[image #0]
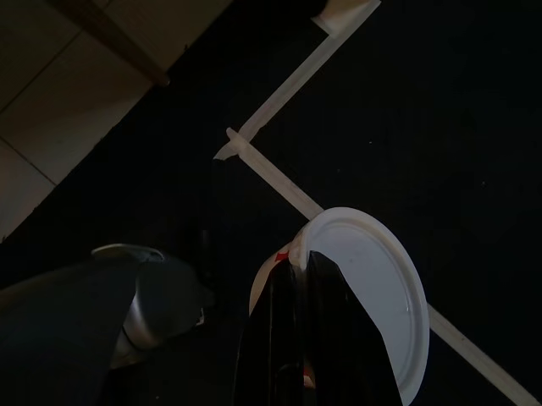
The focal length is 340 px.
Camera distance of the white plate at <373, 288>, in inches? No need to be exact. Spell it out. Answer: five inches
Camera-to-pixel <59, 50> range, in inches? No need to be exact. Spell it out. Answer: twenty-seven inches
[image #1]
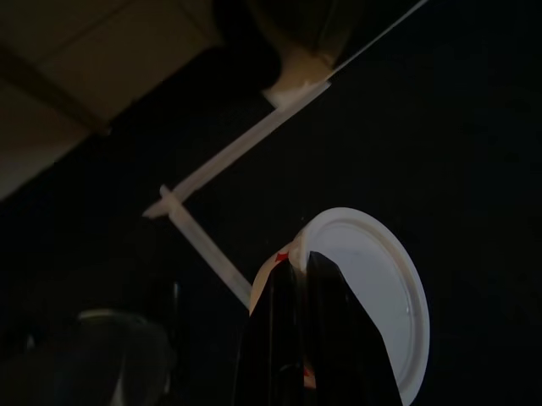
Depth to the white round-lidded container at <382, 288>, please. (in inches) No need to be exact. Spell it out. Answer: five inches
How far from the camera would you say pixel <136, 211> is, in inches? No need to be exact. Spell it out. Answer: twenty-six inches
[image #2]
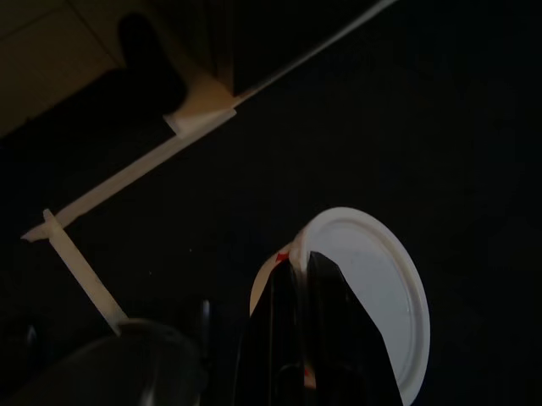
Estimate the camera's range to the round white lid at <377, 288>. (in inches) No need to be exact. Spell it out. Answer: five inches
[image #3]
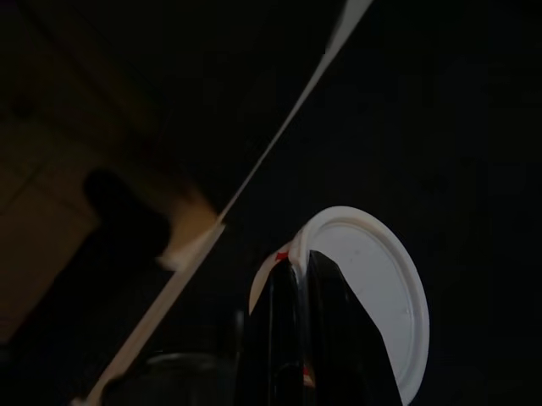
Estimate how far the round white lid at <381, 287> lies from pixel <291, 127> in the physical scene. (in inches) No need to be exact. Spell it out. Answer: twenty-four inches
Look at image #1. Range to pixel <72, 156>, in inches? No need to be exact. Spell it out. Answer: twenty-six inches
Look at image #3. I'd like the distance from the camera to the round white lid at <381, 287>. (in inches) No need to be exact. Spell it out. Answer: six inches
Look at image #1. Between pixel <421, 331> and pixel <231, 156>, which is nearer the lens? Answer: pixel <421, 331>
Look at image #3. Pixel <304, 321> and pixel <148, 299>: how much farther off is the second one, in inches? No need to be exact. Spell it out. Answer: twenty-two inches
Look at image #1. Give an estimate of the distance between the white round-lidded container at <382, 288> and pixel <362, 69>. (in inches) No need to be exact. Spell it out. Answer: twenty-seven inches
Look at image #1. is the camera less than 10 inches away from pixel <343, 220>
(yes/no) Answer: yes
